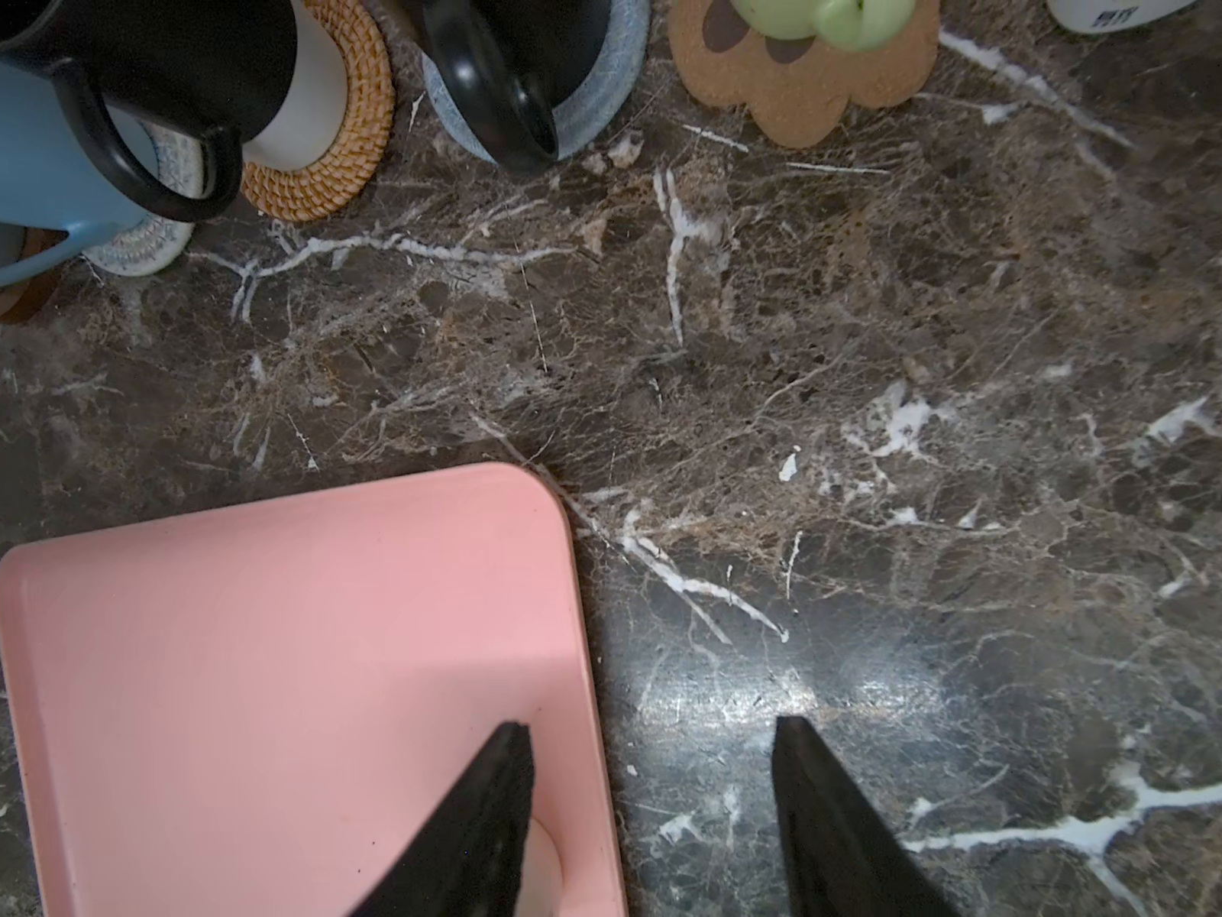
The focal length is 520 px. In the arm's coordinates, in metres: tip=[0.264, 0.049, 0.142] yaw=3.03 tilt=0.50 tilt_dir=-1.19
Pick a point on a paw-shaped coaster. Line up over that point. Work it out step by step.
Paw-shaped coaster: pixel (799, 81)
Spot straight below the gripper: (724, 571)
Error right in the picture ≈ 0.030 m
Error up in the picture ≈ 0.185 m
Picture right, in the arm's axes = (cos(yaw), sin(yaw)) = (cos(3.03), sin(3.03)) = (-0.994, 0.111)
Picture up, in the arm's axes = (-sin(yaw), cos(yaw)) = (-0.111, -0.994)
Move = error right * picture right + error up * picture up = 0.030 * (-0.994, 0.111) + 0.185 * (-0.111, -0.994) = (-0.050, -0.181) m
Goal = tip + move = (0.264, 0.049) + (-0.050, -0.181) = (0.214, -0.132) m
Length of the move = sqrt((-0.050)^2 + (-0.181)^2) = 0.188 m
Lined up already (within 0.02 m)? 0.188 >= 0.02, so no
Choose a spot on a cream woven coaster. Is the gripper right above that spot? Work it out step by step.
Cream woven coaster: pixel (299, 196)
Spot straight below the gripper: (724, 571)
Error right in the picture ≈ -0.215 m
Error up in the picture ≈ 0.169 m
Picture right, in the arm's axes = (cos(yaw), sin(yaw)) = (cos(3.03), sin(3.03)) = (-0.994, 0.111)
Picture up, in the arm's axes = (-sin(yaw), cos(yaw)) = (-0.111, -0.994)
Move = error right * picture right + error up * picture up = -0.215 * (-0.994, 0.111) + 0.169 * (-0.111, -0.994) = (0.195, -0.192) m
Goal = tip + move = (0.264, 0.049) + (0.195, -0.192) = (0.459, -0.143) m
Length of the move = sqrt(0.195^2 + (-0.192)^2) = 0.274 m
Lined up (within 0.02 m)? 0.274 >= 0.02, so no
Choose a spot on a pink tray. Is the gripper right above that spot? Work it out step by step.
Pink tray: pixel (269, 666)
Spot straight below the gripper: (724, 571)
Error right in the picture ≈ -0.248 m
Error up in the picture ≈ -0.063 m
Picture right, in the arm's axes = (cos(yaw), sin(yaw)) = (cos(3.03), sin(3.03)) = (-0.994, 0.111)
Picture up, in the arm's axes = (-sin(yaw), cos(yaw)) = (-0.111, -0.994)
Move = error right * picture right + error up * picture up = -0.248 * (-0.994, 0.111) + (-0.063) * (-0.111, -0.994) = (0.254, 0.035) m
Goal = tip + move = (0.264, 0.049) + (0.254, 0.035) = (0.518, 0.084) m
Length of the move = sqrt(0.254^2 + 0.035^2) = 0.256 m
Lined up (within 0.02 m)? 0.256 >= 0.02, so no
